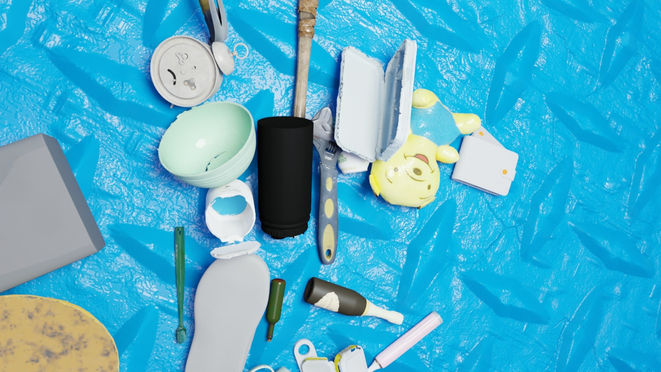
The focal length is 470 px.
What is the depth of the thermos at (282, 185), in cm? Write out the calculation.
Edge pixels: (285, 116), (285, 237)
Real size across the line of sight ≈ 19.3 cm
Size in pixels = 237 − 116 = 121 px
Distance = focal length × real size / size in pixels = 470 × 19.3 / 121 = 75.0 cm
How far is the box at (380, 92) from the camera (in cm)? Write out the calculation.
Edge pixels: (402, 43), (392, 156)
Real size across the line of sight ≈ 18.6 cm
Size in pixels = √((402 − 392)² + (156 − 43)²) = 113 px
Distance = focal length × real size / size in pixels = 470 × 18.6 / 113 = 77.4 cm
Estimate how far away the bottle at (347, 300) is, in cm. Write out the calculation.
Edge pixels: (305, 288), (403, 320)
Real size across the line of sight ≈ 18.1 cm
Size in pixels = √((403 − 305)² + (320 − 288)²) = 103 px
Distance = focal length × real size / size in pixels = 470 × 18.1 / 103 = 82.6 cm
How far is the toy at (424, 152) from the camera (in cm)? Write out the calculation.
Edge pixels: (446, 107), (390, 203)
Real size across the line of sight ≈ 19.8 cm
Size in pixels = √((446 − 390)² + (203 − 107)²) = 111 px
Distance = focal length × real size / size in pixels = 470 × 19.8 / 111 = 83.8 cm
